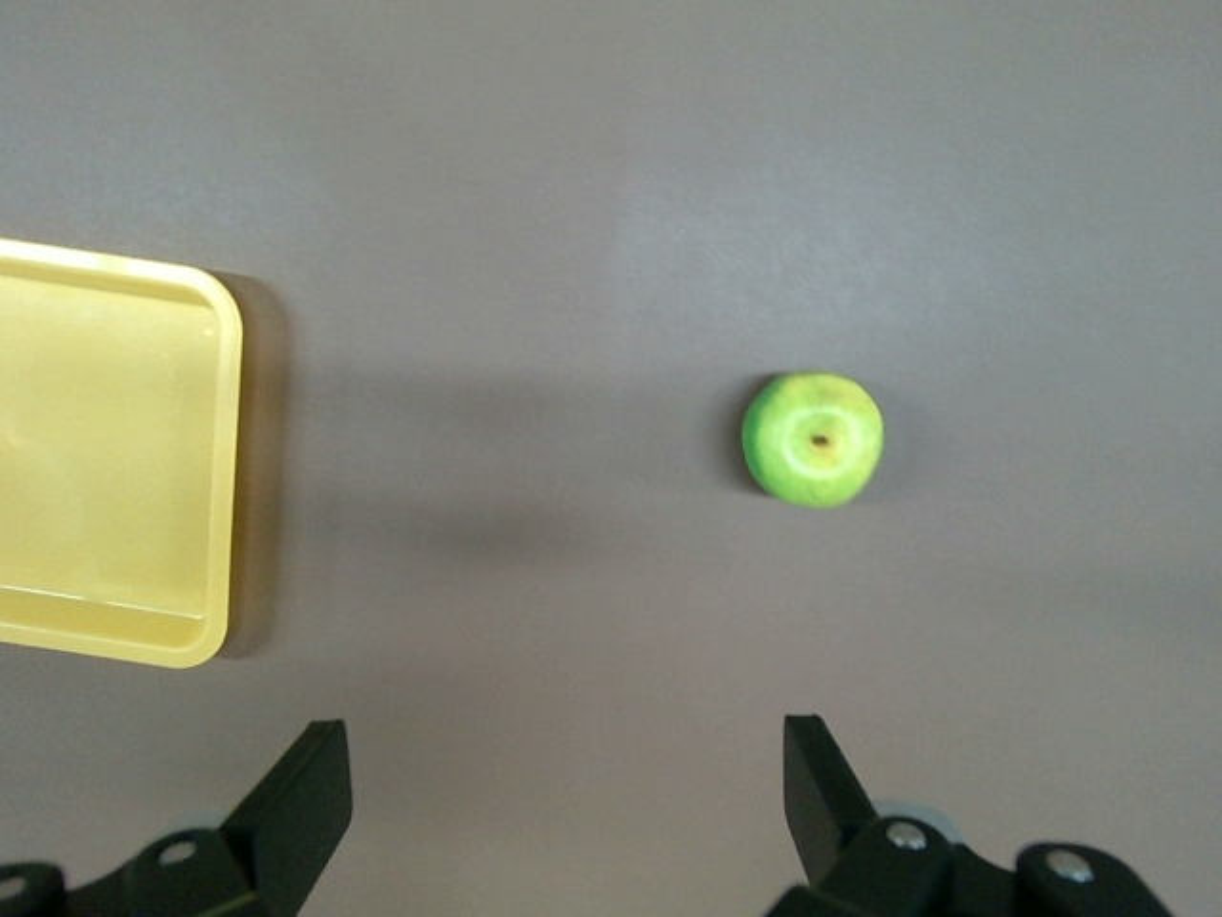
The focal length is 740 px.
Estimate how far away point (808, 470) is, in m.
0.406
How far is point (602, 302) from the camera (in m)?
0.459
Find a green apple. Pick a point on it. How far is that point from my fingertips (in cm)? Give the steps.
Where the fingertips would meet: at (566, 730), depth ~ 16.4 cm
Green apple: at (812, 428), depth ~ 40.4 cm
Ahead = object depth - fingertip depth = 40.4 - 16.4 = 24.0 cm
Right of the fingertips ~ 11.8 cm
Down from the fingertips ~ -7.8 cm
Distance = sqrt(ahead**2 + right**2 + down**2) = sqrt(24.0**2 + 11.8**2 + (-7.8)**2) = 27.9 cm
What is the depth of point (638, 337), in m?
0.462
